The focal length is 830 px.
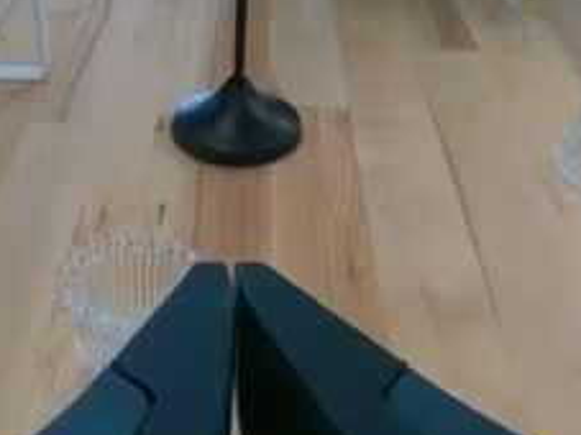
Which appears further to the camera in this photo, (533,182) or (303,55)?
(303,55)

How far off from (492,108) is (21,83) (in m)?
0.280

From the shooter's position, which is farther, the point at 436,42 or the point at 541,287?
the point at 436,42

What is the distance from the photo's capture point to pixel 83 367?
31.3 cm

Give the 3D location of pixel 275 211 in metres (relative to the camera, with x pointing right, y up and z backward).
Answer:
(-0.009, 0.003, -0.404)

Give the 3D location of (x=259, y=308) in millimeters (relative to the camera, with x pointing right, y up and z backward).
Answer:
(-4, -10, -91)

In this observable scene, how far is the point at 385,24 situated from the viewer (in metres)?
0.590

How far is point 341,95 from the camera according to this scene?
0.498 m

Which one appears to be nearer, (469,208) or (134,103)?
(469,208)

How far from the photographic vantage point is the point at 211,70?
0.517 metres

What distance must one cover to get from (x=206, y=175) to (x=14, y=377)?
0.511ft

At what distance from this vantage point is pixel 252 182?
420 millimetres

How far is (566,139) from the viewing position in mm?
458

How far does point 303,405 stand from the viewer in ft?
0.245

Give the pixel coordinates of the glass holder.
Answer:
[131, 282]

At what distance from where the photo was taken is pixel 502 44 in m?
0.571

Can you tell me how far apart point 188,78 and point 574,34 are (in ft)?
0.882
